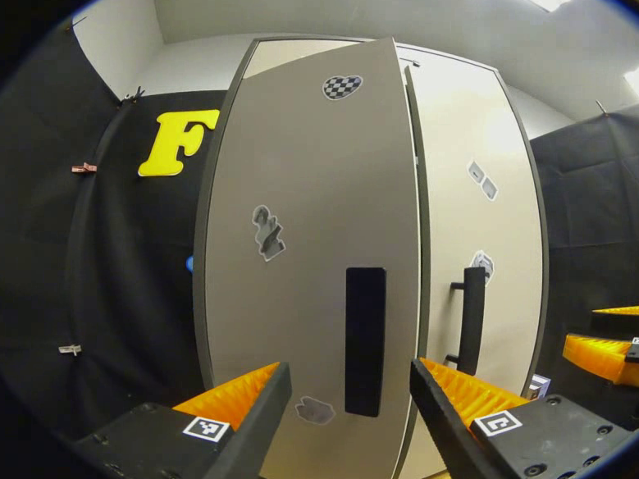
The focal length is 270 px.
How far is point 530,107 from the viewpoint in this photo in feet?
4.015

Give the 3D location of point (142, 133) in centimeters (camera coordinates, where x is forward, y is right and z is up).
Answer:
(77.4, -70.4, 46.4)

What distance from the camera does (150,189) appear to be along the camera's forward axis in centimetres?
76.7

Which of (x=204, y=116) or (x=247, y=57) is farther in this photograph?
(x=204, y=116)

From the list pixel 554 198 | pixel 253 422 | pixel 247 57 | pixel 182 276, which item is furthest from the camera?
pixel 554 198

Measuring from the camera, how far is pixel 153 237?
2.481ft

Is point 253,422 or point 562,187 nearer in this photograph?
point 253,422

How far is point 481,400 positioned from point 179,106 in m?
1.215

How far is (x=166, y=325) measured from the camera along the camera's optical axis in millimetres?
729

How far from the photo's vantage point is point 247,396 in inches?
4.08

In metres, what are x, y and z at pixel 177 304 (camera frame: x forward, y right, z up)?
(0.751, -0.471, -0.239)

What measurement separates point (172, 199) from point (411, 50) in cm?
83.7

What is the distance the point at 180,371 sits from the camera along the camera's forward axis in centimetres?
70.6

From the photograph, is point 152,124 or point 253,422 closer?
point 253,422

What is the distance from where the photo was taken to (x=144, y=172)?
2.507 ft

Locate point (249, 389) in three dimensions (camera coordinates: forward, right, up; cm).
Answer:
(11.2, -3.8, -8.7)

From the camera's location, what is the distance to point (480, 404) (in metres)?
0.075

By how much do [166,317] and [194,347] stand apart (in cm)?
14.4

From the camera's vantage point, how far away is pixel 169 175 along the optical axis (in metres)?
0.790

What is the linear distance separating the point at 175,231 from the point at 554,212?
5.239 feet

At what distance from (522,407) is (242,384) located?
13.2 centimetres

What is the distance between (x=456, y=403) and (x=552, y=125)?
7.861ft

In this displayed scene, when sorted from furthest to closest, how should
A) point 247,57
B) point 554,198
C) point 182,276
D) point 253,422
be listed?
point 554,198
point 182,276
point 247,57
point 253,422
